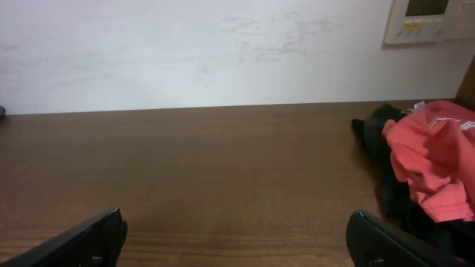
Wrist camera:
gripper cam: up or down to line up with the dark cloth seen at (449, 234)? down
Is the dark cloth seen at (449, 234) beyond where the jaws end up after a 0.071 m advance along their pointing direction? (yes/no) yes
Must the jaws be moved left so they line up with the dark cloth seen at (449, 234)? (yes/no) no
